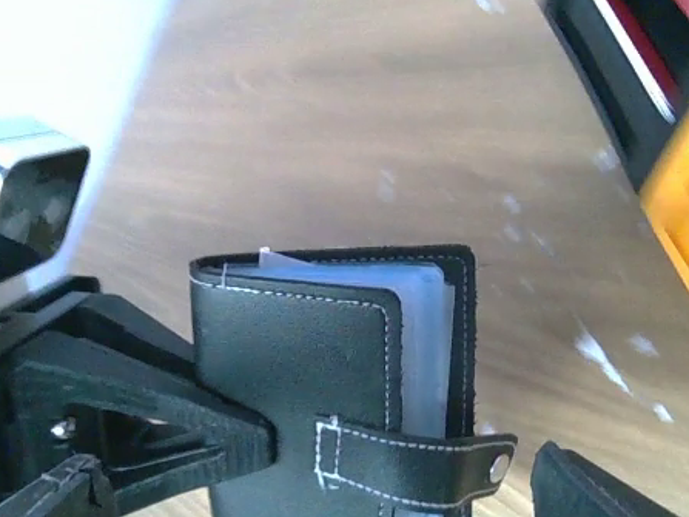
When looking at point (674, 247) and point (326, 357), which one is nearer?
point (326, 357)

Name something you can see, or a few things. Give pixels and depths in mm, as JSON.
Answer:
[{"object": "card holder", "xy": [304, 415], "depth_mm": 174}]

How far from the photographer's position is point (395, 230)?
1.136ft

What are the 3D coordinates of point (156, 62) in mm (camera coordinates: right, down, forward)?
(-210, -218, 671)

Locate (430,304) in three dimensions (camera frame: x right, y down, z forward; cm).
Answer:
(2.4, 1.3, 16.8)

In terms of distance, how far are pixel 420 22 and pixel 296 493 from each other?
1.024ft

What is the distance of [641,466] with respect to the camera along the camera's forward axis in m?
0.225

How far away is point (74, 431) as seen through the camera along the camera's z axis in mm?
183

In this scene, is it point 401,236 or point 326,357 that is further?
point 401,236

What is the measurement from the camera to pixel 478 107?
0.335 metres

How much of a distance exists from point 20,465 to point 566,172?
25.3cm

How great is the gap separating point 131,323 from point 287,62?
332 millimetres

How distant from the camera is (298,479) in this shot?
0.589 ft

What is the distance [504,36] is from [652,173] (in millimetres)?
155

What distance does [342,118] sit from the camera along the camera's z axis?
1.352 ft

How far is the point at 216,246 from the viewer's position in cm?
46.7

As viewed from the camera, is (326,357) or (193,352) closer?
(326,357)

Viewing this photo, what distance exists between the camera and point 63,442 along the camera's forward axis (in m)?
0.182
